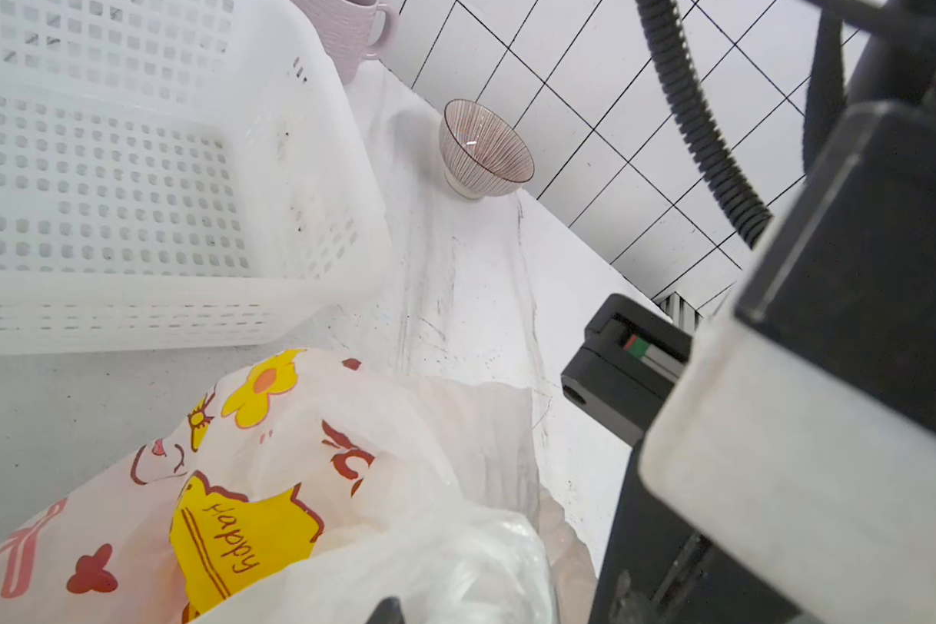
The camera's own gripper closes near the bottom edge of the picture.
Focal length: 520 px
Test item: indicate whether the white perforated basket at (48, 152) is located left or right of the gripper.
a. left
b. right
a
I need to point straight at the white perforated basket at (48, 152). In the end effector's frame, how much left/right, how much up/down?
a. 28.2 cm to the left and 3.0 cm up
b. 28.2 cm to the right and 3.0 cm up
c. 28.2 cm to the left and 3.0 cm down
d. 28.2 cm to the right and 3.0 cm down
a
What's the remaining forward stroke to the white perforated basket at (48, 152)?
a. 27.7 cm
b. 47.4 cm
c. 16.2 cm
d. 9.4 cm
a
